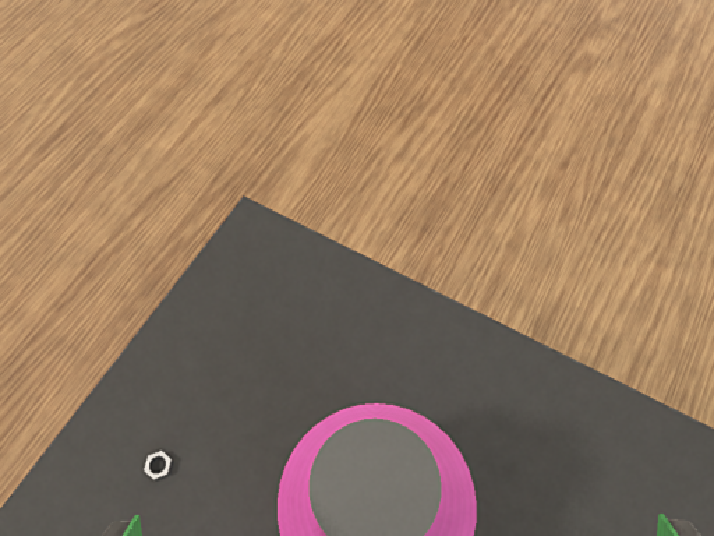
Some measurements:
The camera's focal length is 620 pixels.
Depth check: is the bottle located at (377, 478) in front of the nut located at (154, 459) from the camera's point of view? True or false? True
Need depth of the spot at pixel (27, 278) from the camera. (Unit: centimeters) Measured from the camera, the spot at pixel (27, 278) is 105.6 centimeters away.
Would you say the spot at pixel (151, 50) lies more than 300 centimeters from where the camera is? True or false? False
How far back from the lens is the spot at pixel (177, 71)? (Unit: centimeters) The spot at pixel (177, 71) has a depth from the camera of 126.1 centimeters.
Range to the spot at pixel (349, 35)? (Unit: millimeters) The spot at pixel (349, 35) is at a depth of 1289 millimeters.
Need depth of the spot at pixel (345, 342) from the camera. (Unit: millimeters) Relative to the camera, the spot at pixel (345, 342) sits at a depth of 272 millimeters.
